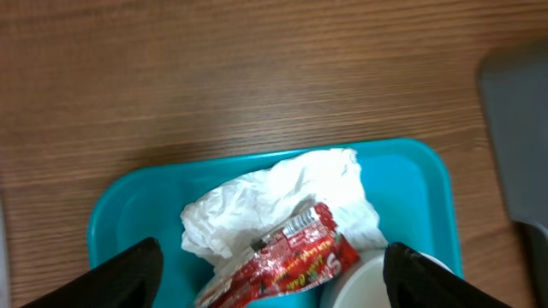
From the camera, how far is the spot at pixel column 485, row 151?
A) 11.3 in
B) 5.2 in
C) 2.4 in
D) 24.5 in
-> A)
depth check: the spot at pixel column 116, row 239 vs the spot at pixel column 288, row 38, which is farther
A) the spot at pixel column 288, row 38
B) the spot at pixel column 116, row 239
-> A)
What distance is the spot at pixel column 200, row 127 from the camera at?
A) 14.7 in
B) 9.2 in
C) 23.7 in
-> B)
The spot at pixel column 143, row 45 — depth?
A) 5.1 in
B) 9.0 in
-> B)
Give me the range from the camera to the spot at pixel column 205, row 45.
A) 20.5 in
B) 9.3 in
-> B)
